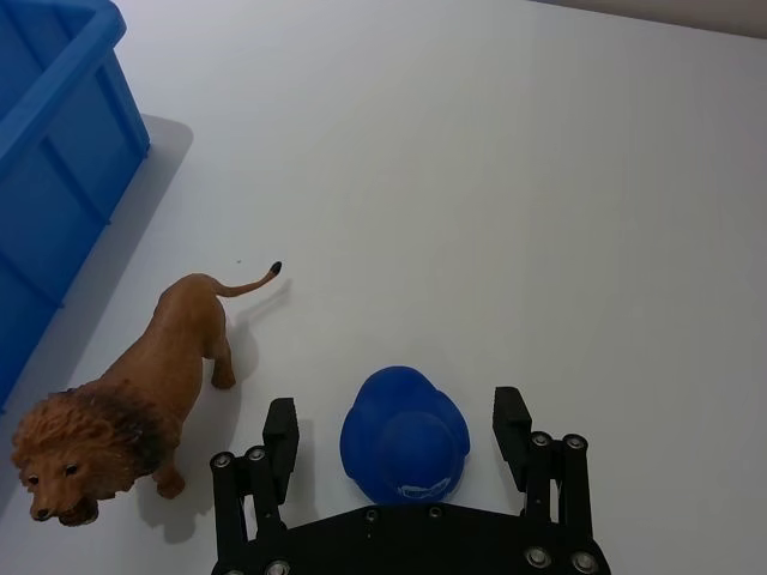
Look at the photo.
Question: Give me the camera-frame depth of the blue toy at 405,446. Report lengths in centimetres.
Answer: Somewhere near 15.0 cm.

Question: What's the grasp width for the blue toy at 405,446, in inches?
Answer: Close to 1.8 in.

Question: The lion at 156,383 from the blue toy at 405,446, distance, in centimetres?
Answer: About 7.9 cm, straight-line.

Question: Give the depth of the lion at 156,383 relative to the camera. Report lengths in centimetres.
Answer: Its depth is about 14.3 cm.

